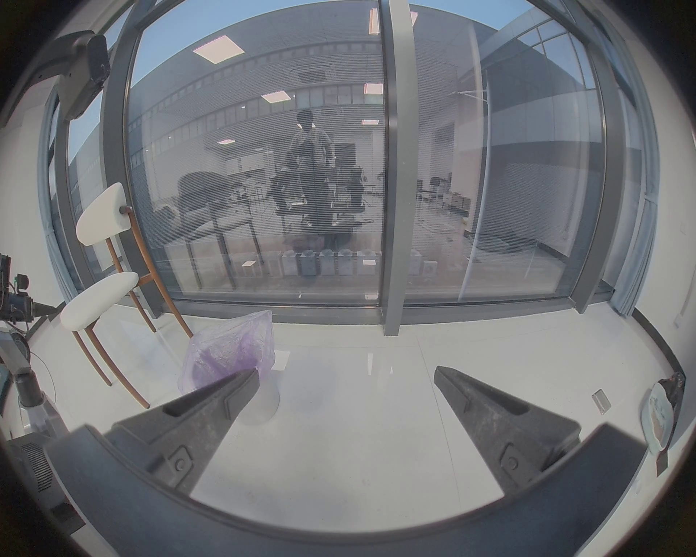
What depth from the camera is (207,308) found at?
0.938 metres

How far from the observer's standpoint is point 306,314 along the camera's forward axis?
0.928m

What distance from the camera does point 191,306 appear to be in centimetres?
94.0
